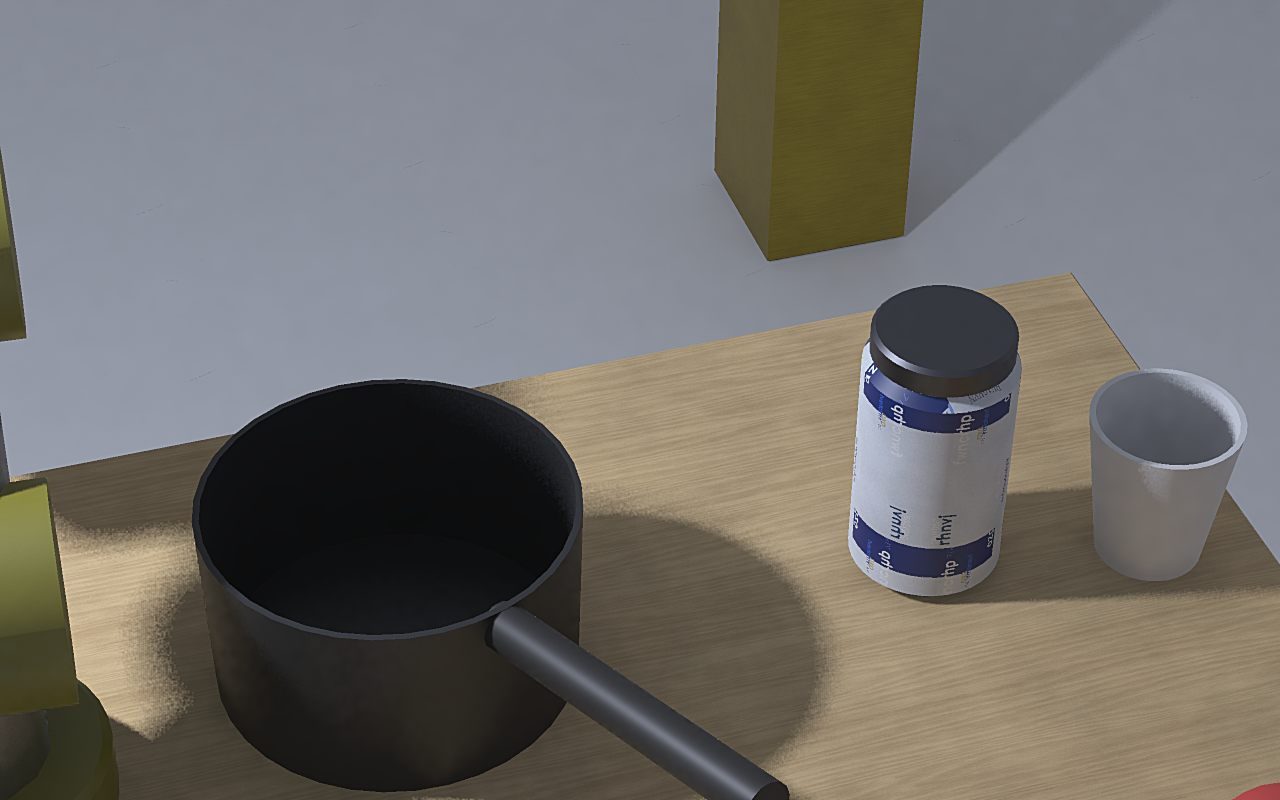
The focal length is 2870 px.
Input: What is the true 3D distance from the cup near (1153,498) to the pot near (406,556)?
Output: 35 centimeters
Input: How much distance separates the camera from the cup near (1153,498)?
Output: 131 centimeters
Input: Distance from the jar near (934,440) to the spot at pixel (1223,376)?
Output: 141 centimeters
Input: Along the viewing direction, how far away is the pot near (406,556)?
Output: 135 centimeters
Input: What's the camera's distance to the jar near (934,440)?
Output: 127 centimeters
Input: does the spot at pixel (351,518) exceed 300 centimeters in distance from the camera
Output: no
